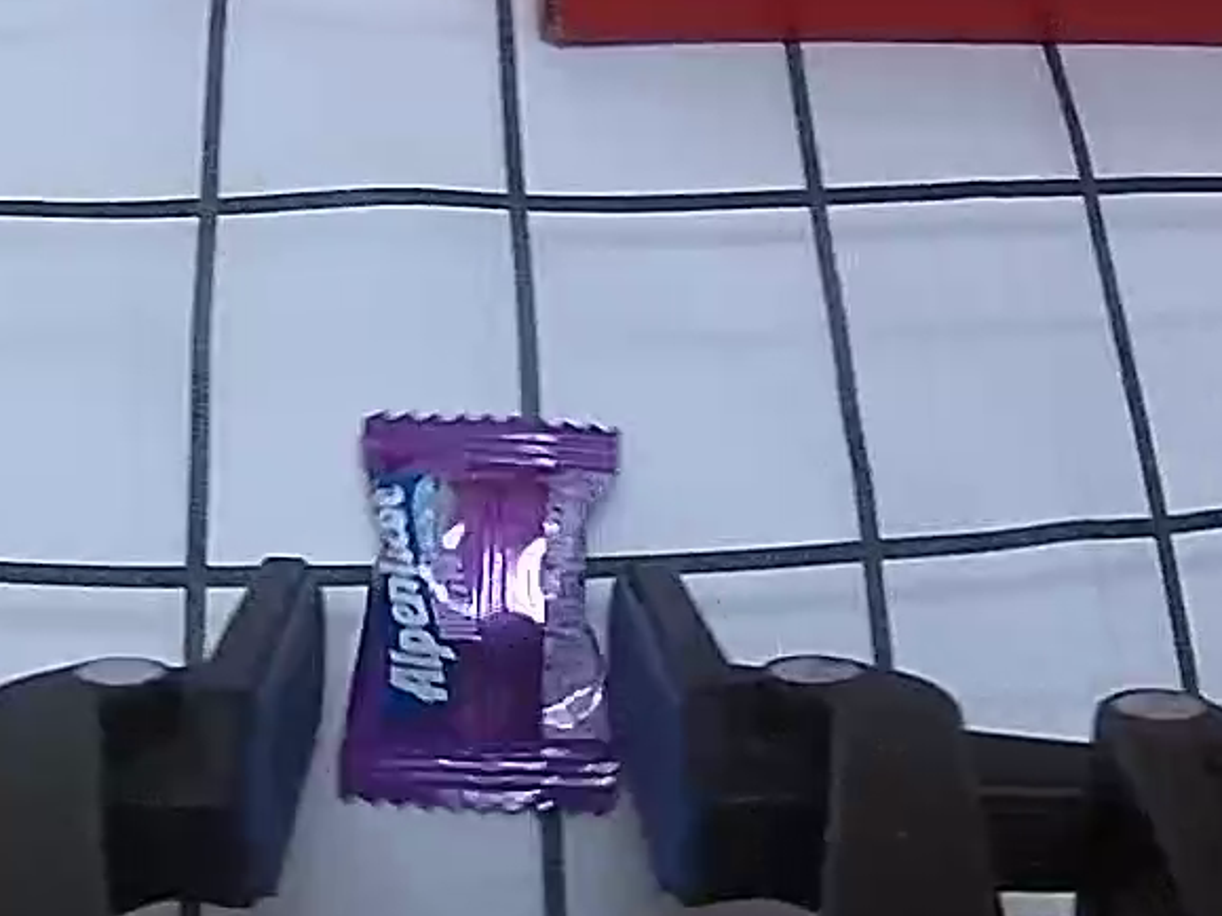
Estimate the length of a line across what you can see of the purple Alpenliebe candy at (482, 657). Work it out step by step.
Real span ≈ 4.0 cm
Opposite edges: (477, 811), (491, 417)
Apparent span = sqrt((491 - 477)^2 + (811 - 417)^2) = 394 px
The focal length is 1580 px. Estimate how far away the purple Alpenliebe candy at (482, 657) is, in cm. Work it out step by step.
Distance from the camera = focal length * real span / apparent span = 1580 * 4.0 / 394 = 16.0 cm
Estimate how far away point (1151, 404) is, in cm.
18.2
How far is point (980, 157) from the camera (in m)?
0.198
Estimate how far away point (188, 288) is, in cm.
18.7
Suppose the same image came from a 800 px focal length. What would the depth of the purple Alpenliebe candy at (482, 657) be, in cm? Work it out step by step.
Distance from the camera = focal length * real span / apparent span = 800 * 4.0 / 394 = 8.1 cm
